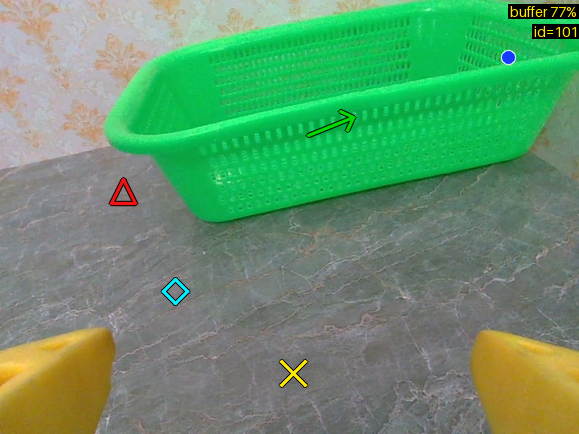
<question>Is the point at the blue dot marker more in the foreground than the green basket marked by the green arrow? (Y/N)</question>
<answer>N.</answer>
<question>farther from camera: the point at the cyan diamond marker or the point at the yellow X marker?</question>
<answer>The point at the cyan diamond marker.</answer>
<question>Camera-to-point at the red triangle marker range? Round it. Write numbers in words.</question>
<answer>Thirty-six centimetres.</answer>
